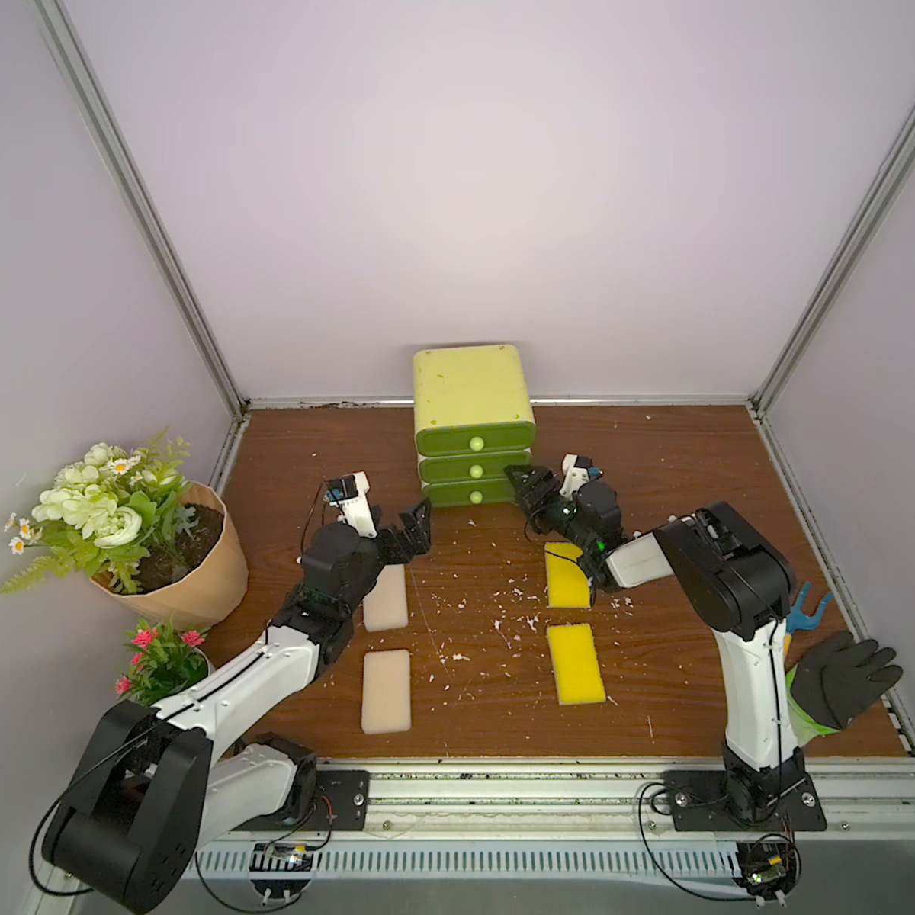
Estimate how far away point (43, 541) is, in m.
0.653
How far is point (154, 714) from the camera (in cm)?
45.5
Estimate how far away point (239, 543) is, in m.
0.938
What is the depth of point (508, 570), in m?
0.980
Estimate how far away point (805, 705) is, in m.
0.820
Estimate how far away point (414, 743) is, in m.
0.804
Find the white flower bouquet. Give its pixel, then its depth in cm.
(102, 513), 66.9 cm
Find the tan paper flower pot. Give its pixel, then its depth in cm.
(213, 591), 79.2 cm
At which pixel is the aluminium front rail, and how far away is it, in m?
(414, 804), 0.763 m
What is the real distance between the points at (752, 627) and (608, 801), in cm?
36.8
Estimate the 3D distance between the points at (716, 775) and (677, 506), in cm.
45.9
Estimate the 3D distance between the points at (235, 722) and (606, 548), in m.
0.561
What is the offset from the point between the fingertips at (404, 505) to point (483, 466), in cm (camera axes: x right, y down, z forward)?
12.5, -5.8, 12.2
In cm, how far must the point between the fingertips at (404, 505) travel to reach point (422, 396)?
20.2
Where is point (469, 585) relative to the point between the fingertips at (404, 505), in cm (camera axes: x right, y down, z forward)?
10.0, 15.0, 11.2
